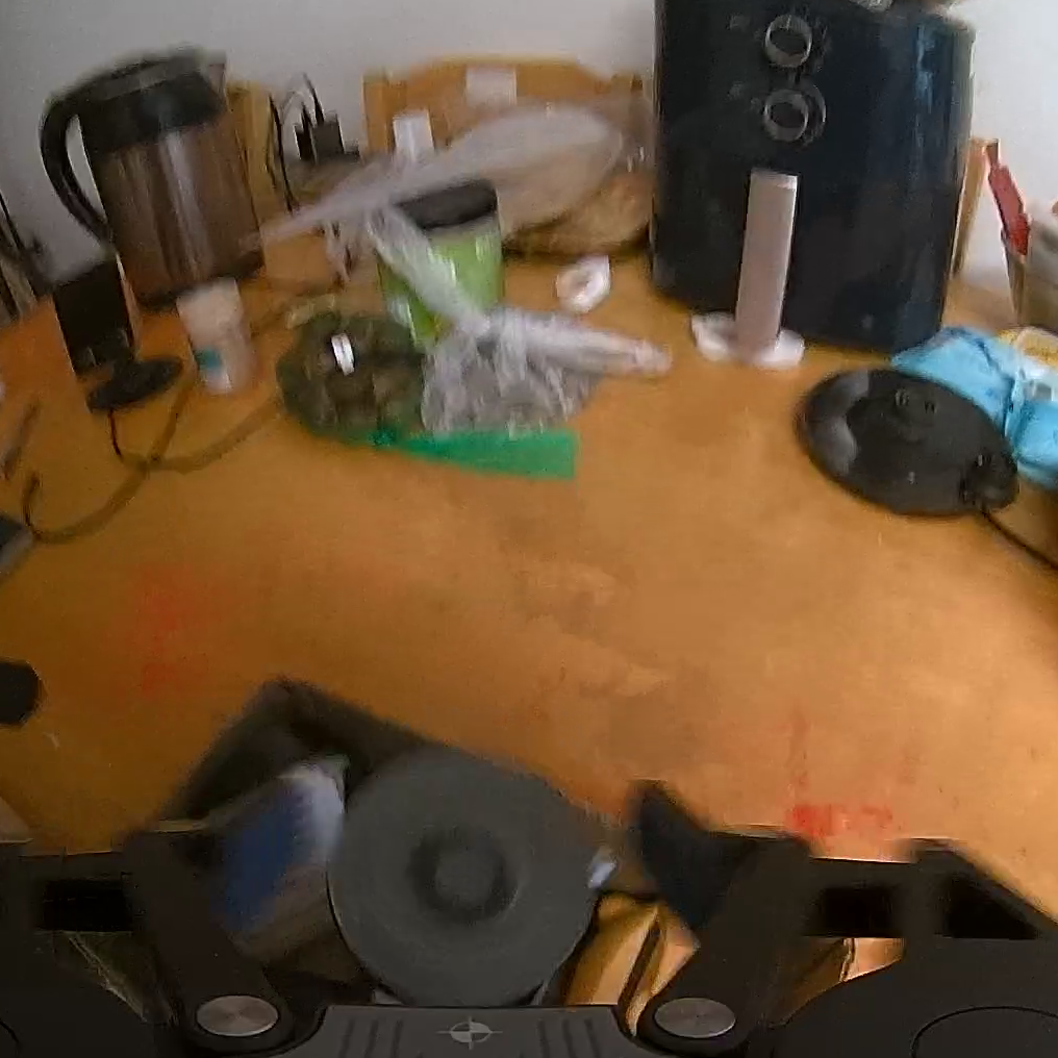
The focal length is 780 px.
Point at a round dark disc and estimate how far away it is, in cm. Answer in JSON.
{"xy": [461, 874], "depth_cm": 12.6}
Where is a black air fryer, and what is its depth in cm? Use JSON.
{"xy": [774, 75], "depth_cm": 40.4}
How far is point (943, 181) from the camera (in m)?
0.423
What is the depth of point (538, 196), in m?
0.666
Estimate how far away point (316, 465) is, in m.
0.506
